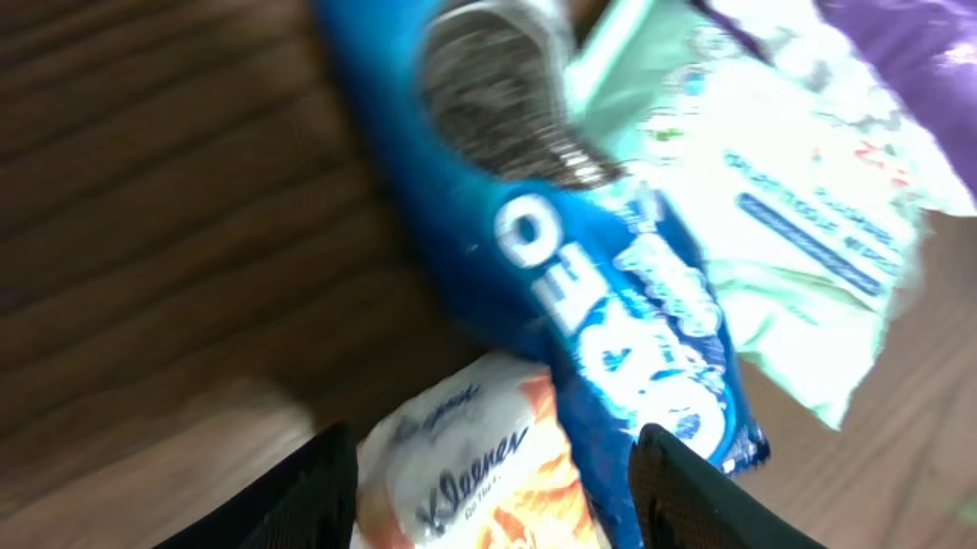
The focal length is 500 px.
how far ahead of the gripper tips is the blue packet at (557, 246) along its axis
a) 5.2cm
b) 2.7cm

b

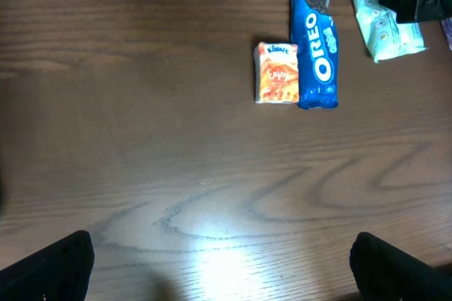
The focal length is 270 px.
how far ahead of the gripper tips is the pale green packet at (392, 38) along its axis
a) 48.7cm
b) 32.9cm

b

